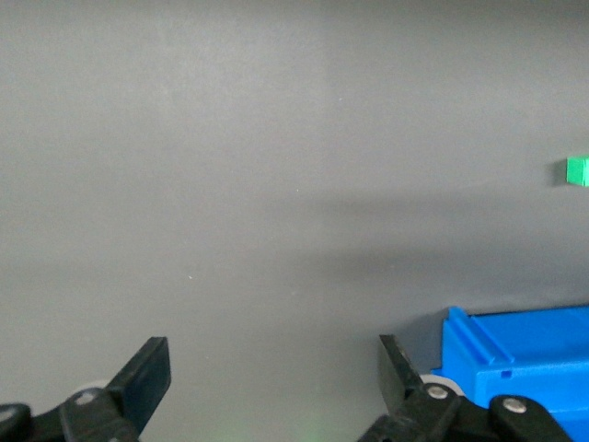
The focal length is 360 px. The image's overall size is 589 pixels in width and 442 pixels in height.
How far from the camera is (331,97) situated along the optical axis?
47.5cm

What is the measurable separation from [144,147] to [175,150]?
0.04 meters

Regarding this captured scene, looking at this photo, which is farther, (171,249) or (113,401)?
(171,249)

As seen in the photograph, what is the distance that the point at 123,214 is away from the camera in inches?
20.42

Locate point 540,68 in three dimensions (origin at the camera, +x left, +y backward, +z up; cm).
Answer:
(-32.1, -46.6, 20.6)

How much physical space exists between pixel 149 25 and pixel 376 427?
516 mm

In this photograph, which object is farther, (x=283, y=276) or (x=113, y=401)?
(x=283, y=276)

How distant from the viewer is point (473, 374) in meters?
0.43

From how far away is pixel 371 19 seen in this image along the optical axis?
44.9 cm

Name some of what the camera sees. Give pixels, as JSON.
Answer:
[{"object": "green cube", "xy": [577, 171]}]

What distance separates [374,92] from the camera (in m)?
0.47

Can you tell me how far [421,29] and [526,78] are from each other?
0.516 ft

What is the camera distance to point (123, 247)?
53.3 centimetres

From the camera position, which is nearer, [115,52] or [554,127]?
[115,52]

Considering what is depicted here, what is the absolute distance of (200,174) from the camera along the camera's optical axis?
504mm

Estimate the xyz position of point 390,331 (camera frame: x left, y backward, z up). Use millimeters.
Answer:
(-151, -576, -173)

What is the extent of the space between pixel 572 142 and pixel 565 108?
0.05m

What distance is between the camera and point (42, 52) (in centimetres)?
45.7
